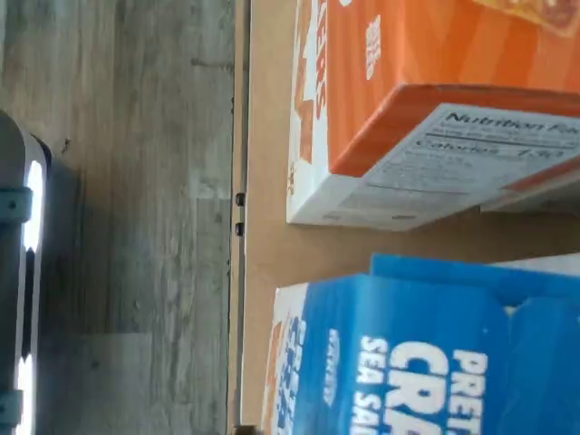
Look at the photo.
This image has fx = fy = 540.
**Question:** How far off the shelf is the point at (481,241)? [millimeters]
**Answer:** 0mm

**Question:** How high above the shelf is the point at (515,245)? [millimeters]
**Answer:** 0mm

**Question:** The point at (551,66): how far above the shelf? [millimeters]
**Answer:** 212mm

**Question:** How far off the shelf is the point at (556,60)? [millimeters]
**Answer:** 212mm

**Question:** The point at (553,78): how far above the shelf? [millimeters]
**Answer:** 212mm

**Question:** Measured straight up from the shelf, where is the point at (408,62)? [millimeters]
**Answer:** 210mm

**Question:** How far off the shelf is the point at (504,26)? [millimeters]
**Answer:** 212mm

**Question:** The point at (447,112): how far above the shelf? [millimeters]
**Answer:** 198mm

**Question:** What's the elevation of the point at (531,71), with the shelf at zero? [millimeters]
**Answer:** 212mm

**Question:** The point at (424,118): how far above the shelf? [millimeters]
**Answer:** 193mm

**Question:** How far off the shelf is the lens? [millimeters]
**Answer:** 315mm

